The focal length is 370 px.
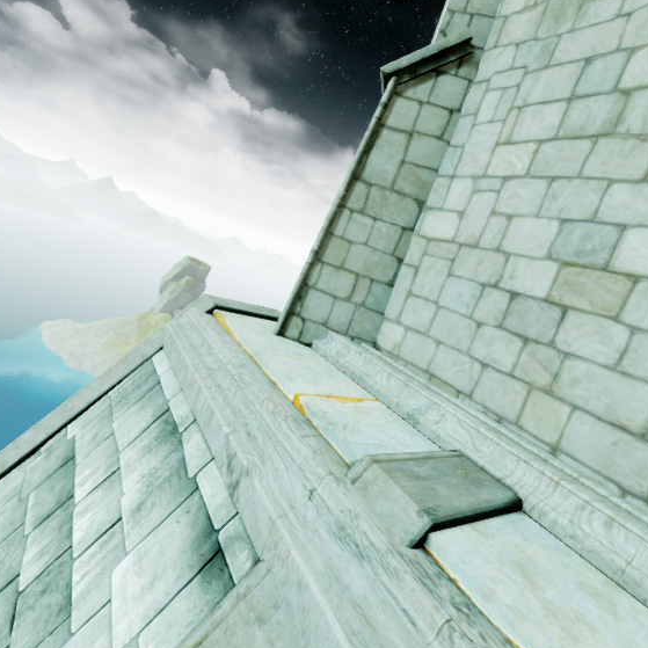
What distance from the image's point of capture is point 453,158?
417cm

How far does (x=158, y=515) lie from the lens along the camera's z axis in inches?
114

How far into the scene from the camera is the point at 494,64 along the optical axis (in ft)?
12.9

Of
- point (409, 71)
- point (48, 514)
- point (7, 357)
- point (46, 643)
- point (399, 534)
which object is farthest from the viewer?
point (7, 357)

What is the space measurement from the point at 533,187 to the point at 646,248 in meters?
1.08

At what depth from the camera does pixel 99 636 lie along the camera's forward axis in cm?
242

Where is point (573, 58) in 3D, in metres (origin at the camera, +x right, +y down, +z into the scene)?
(2.26, -2.41, 3.29)

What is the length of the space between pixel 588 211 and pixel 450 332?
155cm

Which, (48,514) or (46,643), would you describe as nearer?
(46,643)

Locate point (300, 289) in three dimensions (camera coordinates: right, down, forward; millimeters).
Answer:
(-299, -454, 4748)

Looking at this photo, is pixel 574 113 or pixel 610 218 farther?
pixel 574 113

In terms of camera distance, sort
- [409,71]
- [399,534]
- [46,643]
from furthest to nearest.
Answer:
[409,71] > [46,643] > [399,534]

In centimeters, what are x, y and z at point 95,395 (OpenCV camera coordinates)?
(-291, 91, 473)

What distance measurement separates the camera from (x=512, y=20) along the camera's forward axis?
3842 mm

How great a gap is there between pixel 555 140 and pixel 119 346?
87942 mm

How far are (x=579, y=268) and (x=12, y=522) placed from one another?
18.7ft

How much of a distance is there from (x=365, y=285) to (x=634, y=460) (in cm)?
295

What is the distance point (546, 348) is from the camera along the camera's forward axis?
3096 millimetres

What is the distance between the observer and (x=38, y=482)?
3993mm

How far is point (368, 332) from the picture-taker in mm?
4682

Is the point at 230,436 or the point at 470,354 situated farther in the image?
the point at 470,354

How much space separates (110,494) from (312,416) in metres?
2.00

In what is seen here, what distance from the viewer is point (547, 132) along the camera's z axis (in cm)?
337
